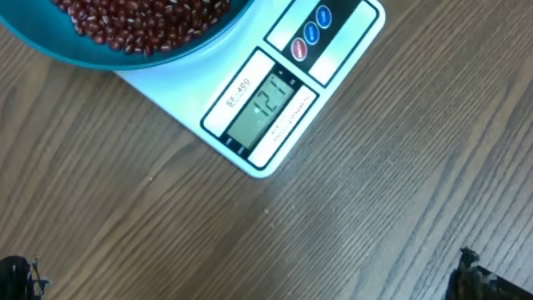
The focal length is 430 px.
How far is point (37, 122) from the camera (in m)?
0.32
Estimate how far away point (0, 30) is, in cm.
31.8
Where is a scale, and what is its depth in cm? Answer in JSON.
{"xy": [247, 92], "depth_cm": 29.8}
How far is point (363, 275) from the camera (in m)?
0.31
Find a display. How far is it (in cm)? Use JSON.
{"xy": [259, 115], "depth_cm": 30.0}
